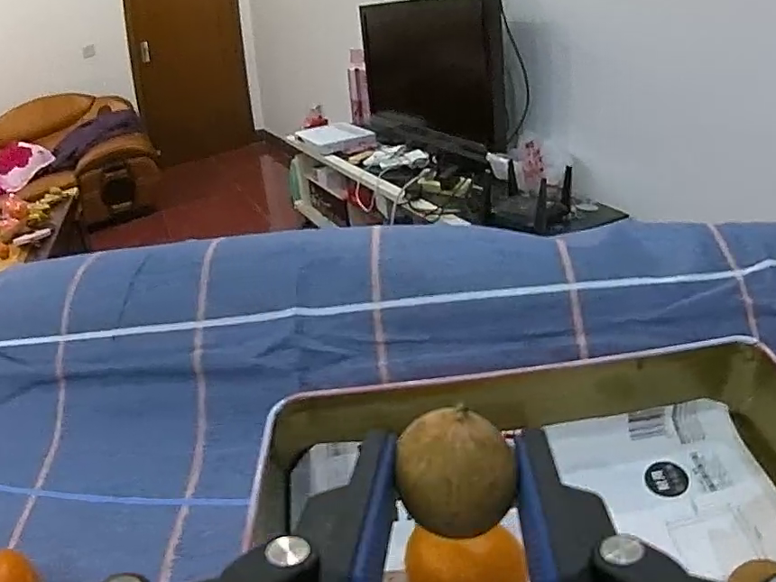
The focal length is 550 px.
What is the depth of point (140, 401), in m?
0.24
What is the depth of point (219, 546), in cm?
18.8
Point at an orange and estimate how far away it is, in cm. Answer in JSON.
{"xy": [461, 580], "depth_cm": 15.0}
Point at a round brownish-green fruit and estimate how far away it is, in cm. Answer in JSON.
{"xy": [457, 478], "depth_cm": 10.4}
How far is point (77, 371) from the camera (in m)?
0.24
